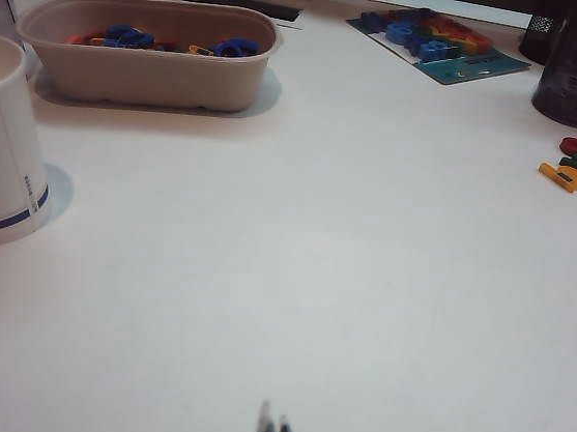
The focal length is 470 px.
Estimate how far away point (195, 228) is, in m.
0.269
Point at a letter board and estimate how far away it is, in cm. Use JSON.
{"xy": [442, 35], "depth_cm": 51.9}
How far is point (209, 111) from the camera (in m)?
0.367
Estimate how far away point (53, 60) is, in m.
0.322
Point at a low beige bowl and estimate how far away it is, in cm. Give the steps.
Pixel: (148, 62)
Edge pixels: (29, 44), (267, 61)
Size in pixels = √((267 − 29)² + (61 − 44)²) = 239 px
Physical size ≈ 15.8 cm
Depth = focal length × physical size / size in pixels = 470 × 15.8 / 239 = 31.1 cm
